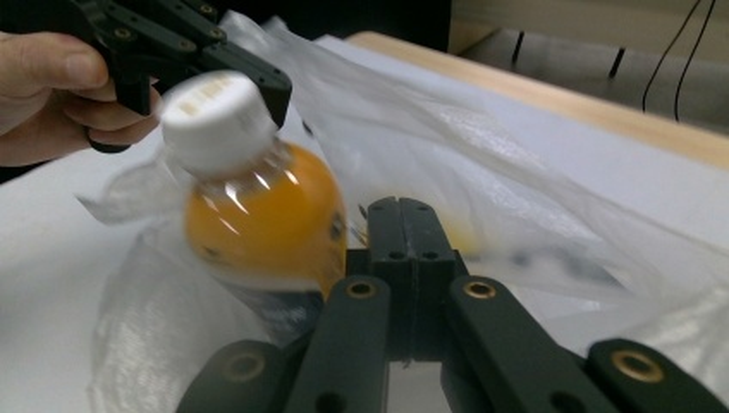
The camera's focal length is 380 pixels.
Operator: Estimate the distance between the camera and the bottle. I need it in inches.
Robot: 4.7 inches
Operator: Where in the image can you see the can?
Robot: Not in frame
